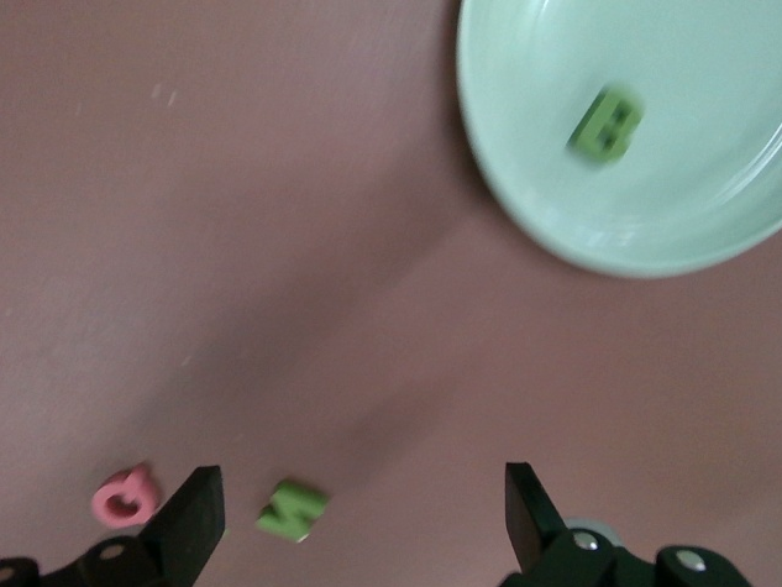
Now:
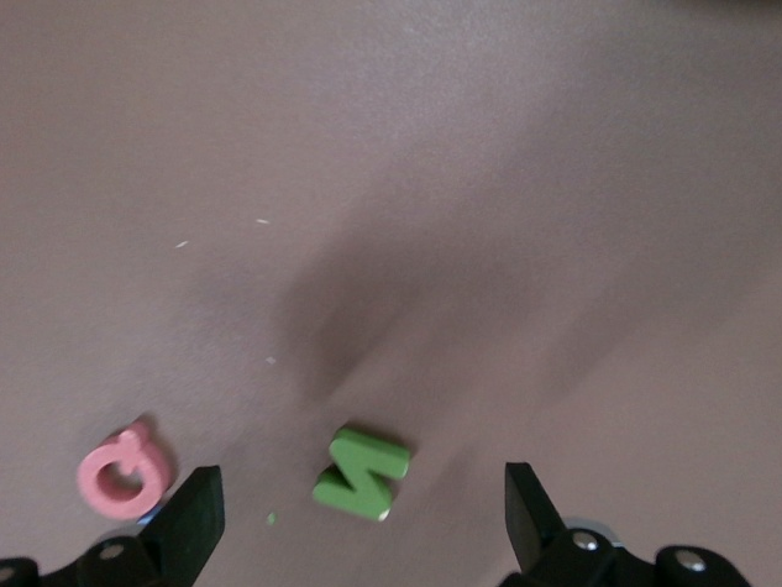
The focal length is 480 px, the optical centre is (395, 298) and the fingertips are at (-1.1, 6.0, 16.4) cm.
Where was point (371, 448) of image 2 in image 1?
[301, 496]
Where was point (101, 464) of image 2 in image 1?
[110, 494]
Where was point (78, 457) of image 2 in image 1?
[91, 486]
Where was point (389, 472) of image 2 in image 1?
[311, 512]
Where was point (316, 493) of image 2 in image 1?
[258, 522]
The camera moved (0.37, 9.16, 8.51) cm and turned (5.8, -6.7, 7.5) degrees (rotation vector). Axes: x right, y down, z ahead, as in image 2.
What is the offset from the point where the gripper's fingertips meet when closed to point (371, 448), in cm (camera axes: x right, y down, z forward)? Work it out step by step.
Match in image 1: (301, 496)
Lens distortion: small
With the camera's turn undone = (301, 496) rotated by (-5.8, 6.7, -7.5) degrees = (386, 560)
Shift in y = 560 - 448 = 112 px
Pixels from centre = 560 - 298 = 262 px
Depth = (focal length * move down - pixels from centre * move ahead) / shift = (480 * 9.16 - 262 * 8.51) / 112 = (4396.8 - 2229.62) / 112 = 2167.18 / 112 = 19.3 cm
Right of the camera = (x - centre x) * depth / focal length = (371 - 395) * 19.3 / 480 = -1.0 cm
Down from the camera = (y - centre y) * depth / focal length = (448 - 298) * 19.3 / 480 = 6.0 cm
From the fingertips = (right, down, depth) - fingertips = (-1.0, 6.0, 19.3) - (-1.1, 6.0, 16.4) = (0.1, 0.0, 2.9) cm
Would closing now pinch that exact spot? no
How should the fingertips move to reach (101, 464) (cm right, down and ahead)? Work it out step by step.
Match in image 1: (110, 494)
Lens distortion: small
With the camera's turn undone = (110, 494) rotated by (-5.8, 6.7, -7.5) degrees = (199, 572)
Shift in y = 572 - 464 = 108 px
Pixels from centre = 572 - 298 = 274 px
Depth = (focal length * move down - pixels from centre * move ahead) / shift = (480 * 9.16 - 274 * 8.51) / 108 = (4396.8 - 2331.74) / 108 = 2065.06 / 108 = 19.1 cm
Right of the camera ≈ -11.8 cm
Down from the camera ≈ 6.7 cm
From the fingertips = (right, down, depth) - fingertips = (-11.8, 6.7, 19.1) - (-1.1, 6.0, 16.4) = (-10.7, 0.7, 2.7) cm
Would closing now pinch that exact spot? no
